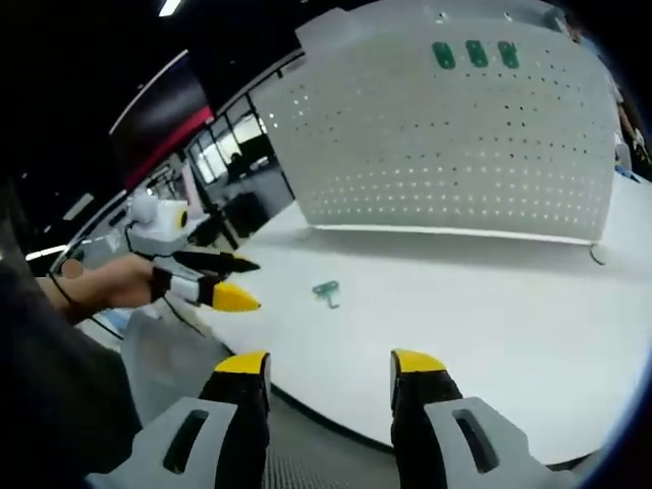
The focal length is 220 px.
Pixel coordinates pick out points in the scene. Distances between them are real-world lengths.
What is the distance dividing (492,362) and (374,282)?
21.9cm

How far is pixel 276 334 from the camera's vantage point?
320 millimetres

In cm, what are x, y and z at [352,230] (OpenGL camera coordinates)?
(5.3, 4.9, -49.4)

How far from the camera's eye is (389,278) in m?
0.338

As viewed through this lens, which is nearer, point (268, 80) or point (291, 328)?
point (291, 328)

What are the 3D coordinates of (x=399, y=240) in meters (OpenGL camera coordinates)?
(0.136, 0.021, -0.405)

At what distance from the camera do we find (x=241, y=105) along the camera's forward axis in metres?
3.694

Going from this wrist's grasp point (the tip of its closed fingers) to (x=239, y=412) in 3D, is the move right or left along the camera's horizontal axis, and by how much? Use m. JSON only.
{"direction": "left", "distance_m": 0.040}

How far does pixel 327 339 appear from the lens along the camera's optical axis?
28.3 centimetres

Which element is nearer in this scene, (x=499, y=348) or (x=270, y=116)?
(x=499, y=348)

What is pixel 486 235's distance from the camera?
1.060 feet

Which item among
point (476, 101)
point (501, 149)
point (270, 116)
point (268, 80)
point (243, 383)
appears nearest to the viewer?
point (243, 383)

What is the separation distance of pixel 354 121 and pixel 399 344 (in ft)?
1.163

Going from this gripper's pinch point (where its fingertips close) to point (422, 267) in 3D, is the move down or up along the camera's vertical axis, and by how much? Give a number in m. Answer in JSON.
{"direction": "up", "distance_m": 0.030}

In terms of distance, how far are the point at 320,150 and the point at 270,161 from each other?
2.561m

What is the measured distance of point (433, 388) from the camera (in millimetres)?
62

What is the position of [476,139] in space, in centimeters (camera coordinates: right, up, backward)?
(22.0, 17.0, -23.7)

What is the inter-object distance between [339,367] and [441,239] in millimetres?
283

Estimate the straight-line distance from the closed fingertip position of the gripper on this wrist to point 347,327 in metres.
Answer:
0.170

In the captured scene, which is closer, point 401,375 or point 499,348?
point 401,375

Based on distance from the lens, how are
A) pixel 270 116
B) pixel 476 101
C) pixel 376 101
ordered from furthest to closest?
pixel 270 116 > pixel 376 101 > pixel 476 101

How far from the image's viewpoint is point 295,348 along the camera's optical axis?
0.287 m

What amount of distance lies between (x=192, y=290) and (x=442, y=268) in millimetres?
340

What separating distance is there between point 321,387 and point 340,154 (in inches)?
15.25

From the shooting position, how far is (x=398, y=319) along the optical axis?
0.888 ft

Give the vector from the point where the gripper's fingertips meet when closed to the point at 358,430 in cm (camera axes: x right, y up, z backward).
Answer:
(1.8, -13.2, -4.0)

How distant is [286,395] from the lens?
22.9 centimetres
